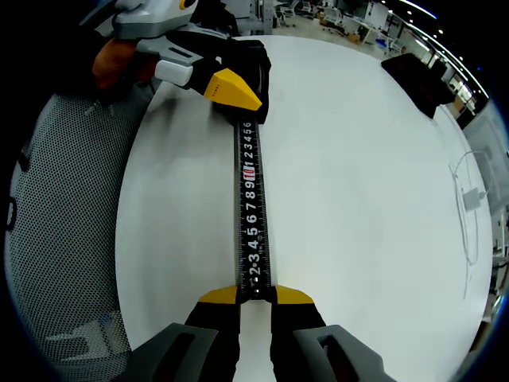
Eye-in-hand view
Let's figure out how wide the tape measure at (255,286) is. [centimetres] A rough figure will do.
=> 2cm
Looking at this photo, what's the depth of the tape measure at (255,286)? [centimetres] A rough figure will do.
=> 11cm
